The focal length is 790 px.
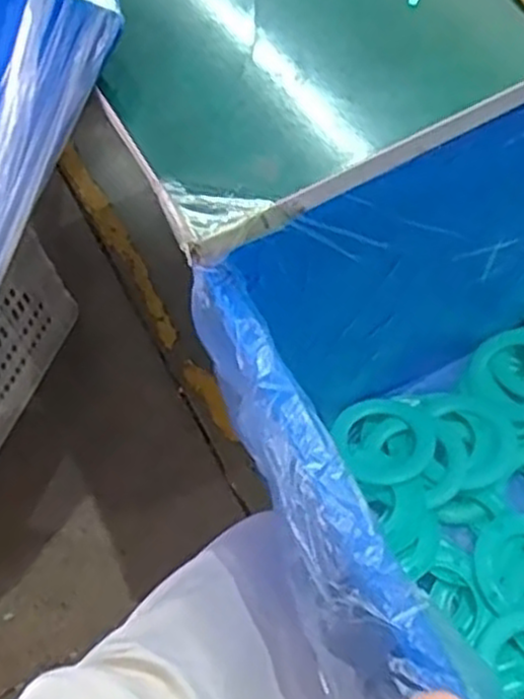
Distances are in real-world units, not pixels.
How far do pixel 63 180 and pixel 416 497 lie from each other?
0.985 meters

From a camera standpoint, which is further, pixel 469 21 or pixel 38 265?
pixel 38 265

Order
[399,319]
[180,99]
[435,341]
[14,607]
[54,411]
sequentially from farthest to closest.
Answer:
[54,411], [14,607], [435,341], [399,319], [180,99]

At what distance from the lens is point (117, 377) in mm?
1307

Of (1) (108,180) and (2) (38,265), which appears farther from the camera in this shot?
(1) (108,180)

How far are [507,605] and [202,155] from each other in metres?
0.499

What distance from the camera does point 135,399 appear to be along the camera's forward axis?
1282 millimetres

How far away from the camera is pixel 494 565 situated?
75.8 cm

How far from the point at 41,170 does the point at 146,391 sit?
75.1 cm

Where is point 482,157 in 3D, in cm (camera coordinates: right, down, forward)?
(17.3, -15.0, 60.7)

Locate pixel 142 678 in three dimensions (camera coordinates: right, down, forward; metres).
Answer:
(-0.071, 0.193, 0.490)

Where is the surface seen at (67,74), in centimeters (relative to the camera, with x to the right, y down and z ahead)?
(-13.1, -18.5, 52.1)

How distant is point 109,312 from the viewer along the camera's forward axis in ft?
4.464

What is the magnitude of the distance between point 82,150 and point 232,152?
1124 millimetres

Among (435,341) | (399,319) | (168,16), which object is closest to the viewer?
(168,16)

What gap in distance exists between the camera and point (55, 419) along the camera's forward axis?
127.0cm

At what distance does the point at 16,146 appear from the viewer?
53.0 centimetres

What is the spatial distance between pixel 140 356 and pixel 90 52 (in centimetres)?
83.3

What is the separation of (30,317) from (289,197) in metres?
0.831

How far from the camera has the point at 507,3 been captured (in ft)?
1.826

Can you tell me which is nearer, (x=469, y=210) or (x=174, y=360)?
(x=469, y=210)

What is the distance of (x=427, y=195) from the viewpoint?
61.0 cm

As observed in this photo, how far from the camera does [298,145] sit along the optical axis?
503mm
